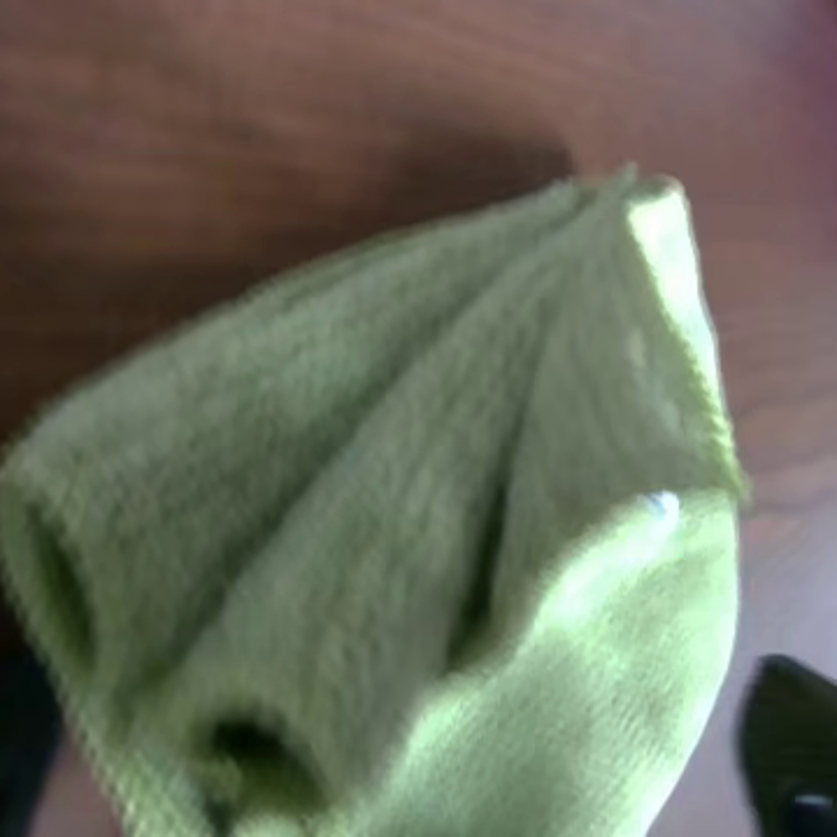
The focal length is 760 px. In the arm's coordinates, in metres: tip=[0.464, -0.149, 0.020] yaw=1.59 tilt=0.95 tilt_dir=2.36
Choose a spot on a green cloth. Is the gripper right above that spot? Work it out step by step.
Green cloth: at (368, 514)
Where the gripper would land: (236, 654)
Gap right in the image ≈ -0.012 m (measured in the arm's xy plane; from this camera angle, the point appears right of the landing spot)
Gap up in the image ≈ 0.021 m
Image right, in the arm's axes = (cos(yaw), sin(yaw)) = (cos(1.59), sin(1.59)) = (-0.019, 1.000)
Image up, in the arm's axes = (-sin(yaw), cos(yaw)) = (-1.000, -0.019)
Move = gap right × image right + gap up × image up = -0.012 × (-0.019, 1.000) + 0.021 × (-1.000, -0.019) = (-0.021, -0.012) m
New position = tip + move = (0.464, -0.149) + (-0.021, -0.012) = (0.443, -0.161) m
Length of the move = √((-0.021)² + (-0.012)²) = 0.024 m
Lined up (within 0.02 m)? 0.024 ≥ 0.02, so no
